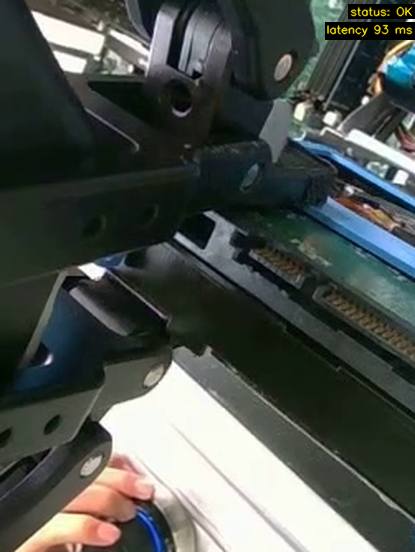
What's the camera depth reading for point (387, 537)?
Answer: 20.3 cm.
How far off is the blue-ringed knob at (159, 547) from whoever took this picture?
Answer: 45.9 cm.
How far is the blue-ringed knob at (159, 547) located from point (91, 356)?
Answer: 38.5 cm.
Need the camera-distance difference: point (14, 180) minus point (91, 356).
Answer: -4.2 cm.
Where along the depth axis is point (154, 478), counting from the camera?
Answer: 49.6 cm.
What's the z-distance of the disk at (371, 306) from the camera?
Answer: 11.9 cm.
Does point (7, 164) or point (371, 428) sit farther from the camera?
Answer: Point (371, 428).
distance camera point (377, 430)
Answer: 11.5 cm.
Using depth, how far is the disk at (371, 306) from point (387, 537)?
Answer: 11.3 cm.
